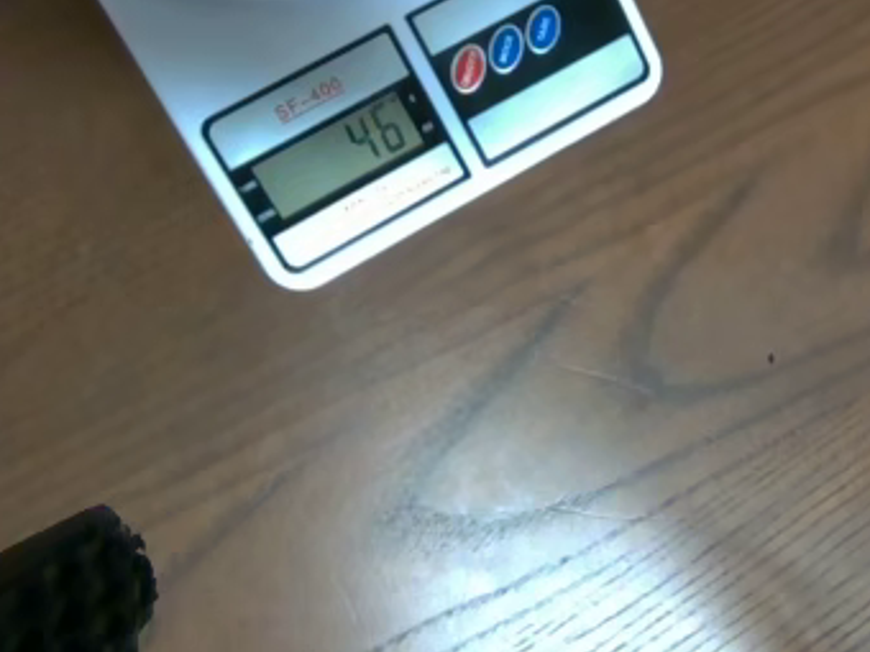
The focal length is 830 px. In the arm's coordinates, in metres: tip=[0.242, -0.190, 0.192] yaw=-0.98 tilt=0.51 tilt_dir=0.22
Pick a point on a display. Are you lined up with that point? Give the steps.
Display: pixel (372, 136)
Going straight down, the gripper lands at: (421, 380)
Offset right in the image ≈ -0.018 m
Offset up in the image ≈ 0.082 m
Image right, in the arm's axes = (cos(yaw), sin(yaw)) = (cos(-0.98), sin(-0.98)) = (0.557, -0.830)
Image up, in the arm's axes = (-sin(yaw), cos(yaw)) = (0.830, 0.557)
Move = offset right · image right + offset up · image up = -0.018 · (0.557, -0.830) + 0.082 · (0.830, 0.557) = (0.058, 0.061) m
Goal = tip + move = (0.242, -0.190) + (0.058, 0.061) = (0.300, -0.129) m
Length of the move = √(0.058² + 0.061²) = 0.084 m
Lined up (within 0.02 m)? 0.084 ≥ 0.02, so no
